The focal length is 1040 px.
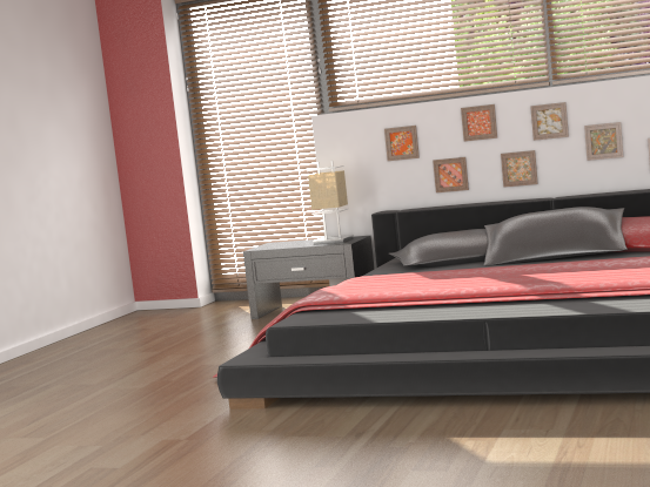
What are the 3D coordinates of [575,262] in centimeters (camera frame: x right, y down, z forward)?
(117, 9, 492)

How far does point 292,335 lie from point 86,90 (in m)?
3.29

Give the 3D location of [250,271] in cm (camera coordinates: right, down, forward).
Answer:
(-45, 17, 636)

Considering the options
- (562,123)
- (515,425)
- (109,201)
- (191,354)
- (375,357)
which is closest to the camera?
(515,425)

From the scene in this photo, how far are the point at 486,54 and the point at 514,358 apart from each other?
310 centimetres

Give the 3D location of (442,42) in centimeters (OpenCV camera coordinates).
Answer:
(74, -126, 657)

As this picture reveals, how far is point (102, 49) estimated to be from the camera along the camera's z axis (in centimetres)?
711

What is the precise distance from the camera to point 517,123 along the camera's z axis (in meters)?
6.15

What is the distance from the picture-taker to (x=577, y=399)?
3.89 metres

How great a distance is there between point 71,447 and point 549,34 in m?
3.88

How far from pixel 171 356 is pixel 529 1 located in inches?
118

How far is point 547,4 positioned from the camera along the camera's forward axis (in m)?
6.31

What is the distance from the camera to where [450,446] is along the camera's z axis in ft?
11.5

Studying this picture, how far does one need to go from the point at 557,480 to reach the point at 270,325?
6.24ft

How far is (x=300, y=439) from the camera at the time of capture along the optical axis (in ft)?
12.3

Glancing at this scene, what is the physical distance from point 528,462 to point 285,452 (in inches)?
33.8

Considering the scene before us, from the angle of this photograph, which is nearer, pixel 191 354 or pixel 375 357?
pixel 375 357

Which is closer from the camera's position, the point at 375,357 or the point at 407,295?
the point at 375,357

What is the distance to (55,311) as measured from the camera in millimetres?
6399

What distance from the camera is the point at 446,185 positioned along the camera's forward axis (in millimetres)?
6339

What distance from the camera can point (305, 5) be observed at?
6.76 metres

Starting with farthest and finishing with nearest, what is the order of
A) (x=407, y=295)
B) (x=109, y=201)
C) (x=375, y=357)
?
1. (x=109, y=201)
2. (x=407, y=295)
3. (x=375, y=357)

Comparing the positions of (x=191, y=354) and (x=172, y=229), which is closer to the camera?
(x=191, y=354)
